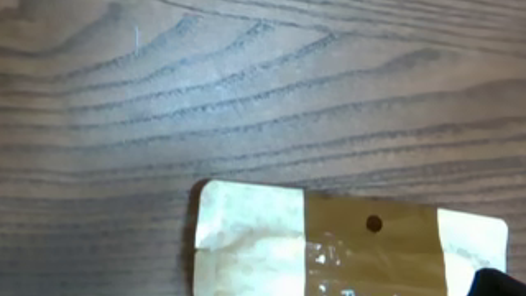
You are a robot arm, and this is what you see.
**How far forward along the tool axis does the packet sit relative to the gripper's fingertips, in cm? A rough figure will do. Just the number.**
9

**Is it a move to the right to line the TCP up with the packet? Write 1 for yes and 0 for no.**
1

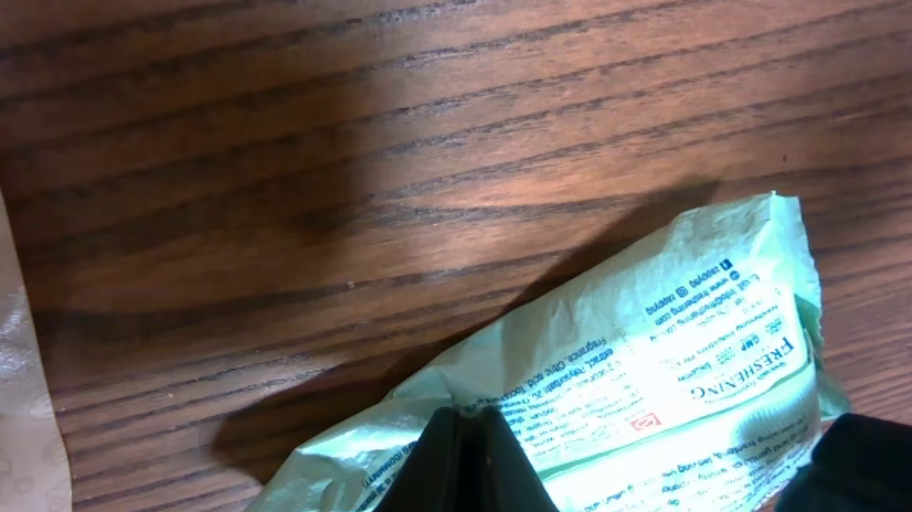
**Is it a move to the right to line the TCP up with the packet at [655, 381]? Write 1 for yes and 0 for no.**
1

